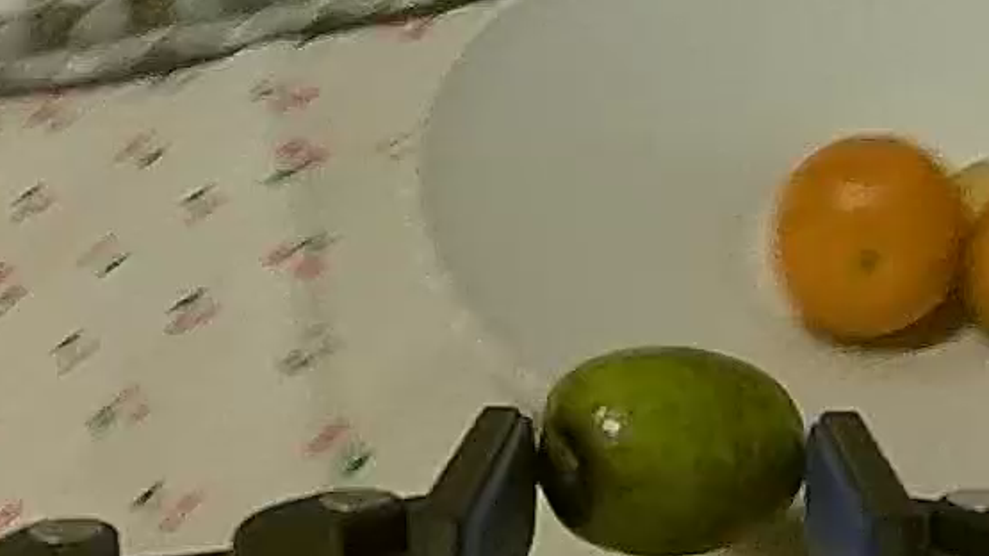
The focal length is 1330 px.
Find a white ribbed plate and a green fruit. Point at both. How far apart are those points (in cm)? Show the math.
White ribbed plate: pixel (615, 132), depth: about 32.0 cm
Green fruit: pixel (665, 446), depth: about 14.3 cm
Gap across the image: about 3.6 cm
Depth gap = 32.0 - 14.3 = 17.7 cm
Distance = sqrt(gap across the image^2 + depth gap^2) = sqrt(3.6^2 + 17.7^2) = 18.1 cm
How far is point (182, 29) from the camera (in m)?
0.376
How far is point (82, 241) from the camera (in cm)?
32.0
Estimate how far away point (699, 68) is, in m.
0.343
